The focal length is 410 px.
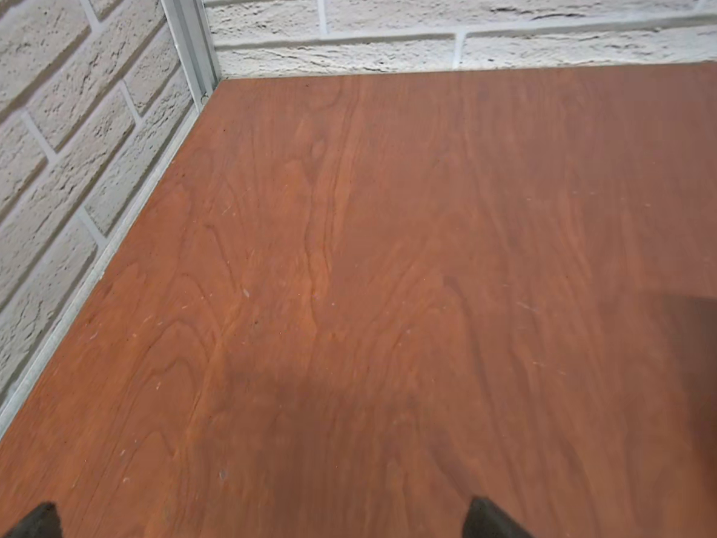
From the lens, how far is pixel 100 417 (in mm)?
236

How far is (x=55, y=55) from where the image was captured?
26.1cm

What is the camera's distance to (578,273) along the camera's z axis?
298 mm

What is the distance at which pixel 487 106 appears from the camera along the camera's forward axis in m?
0.411

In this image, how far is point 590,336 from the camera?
0.270 m

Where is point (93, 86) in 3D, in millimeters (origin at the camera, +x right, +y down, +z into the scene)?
(-219, -142, 303)

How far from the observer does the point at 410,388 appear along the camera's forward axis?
0.249 meters

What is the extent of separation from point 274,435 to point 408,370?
0.088 meters

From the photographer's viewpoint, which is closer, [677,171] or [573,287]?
[573,287]

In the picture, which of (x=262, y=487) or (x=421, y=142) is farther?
(x=421, y=142)

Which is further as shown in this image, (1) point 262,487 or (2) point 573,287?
(2) point 573,287

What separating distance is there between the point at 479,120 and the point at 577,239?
14.1 centimetres

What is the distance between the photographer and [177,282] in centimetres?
30.3

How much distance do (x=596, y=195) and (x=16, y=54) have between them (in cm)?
41.3

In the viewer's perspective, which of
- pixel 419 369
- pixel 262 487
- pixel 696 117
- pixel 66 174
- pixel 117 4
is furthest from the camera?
pixel 696 117

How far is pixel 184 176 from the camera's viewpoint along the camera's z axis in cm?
38.3

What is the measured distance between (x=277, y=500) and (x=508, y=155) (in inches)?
11.94

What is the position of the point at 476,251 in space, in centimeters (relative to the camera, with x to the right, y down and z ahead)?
(7.7, -1.0, 31.1)

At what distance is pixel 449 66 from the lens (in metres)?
0.483

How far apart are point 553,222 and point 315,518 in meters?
0.245

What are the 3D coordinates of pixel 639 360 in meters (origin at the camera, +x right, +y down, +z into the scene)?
(0.148, 0.047, 0.261)

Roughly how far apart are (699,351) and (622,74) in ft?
0.865

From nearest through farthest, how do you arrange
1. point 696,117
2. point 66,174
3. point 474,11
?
point 66,174, point 696,117, point 474,11
